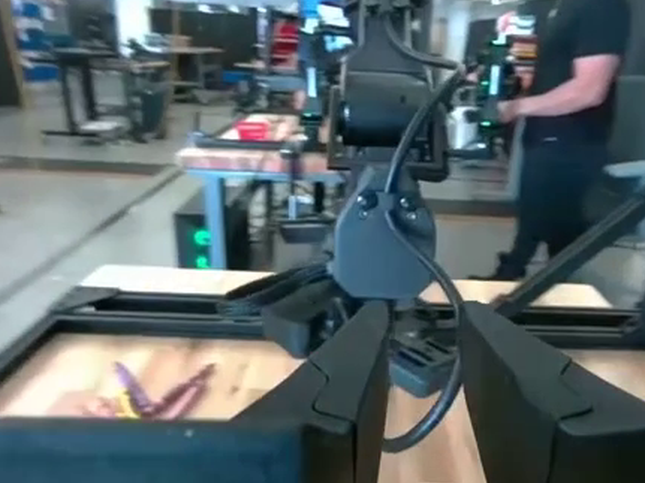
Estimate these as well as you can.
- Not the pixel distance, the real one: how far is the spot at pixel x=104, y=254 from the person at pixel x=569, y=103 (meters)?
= 2.59
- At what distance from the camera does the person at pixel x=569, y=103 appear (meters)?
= 1.38
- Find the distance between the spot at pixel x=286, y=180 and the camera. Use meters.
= 1.64
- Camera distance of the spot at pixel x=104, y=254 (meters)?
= 2.97
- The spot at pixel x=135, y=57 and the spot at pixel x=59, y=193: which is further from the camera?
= spot at pixel x=135, y=57
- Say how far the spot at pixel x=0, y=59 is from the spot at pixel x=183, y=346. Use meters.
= 6.18
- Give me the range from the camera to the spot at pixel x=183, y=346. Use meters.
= 0.58
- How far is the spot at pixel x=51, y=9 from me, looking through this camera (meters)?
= 5.29
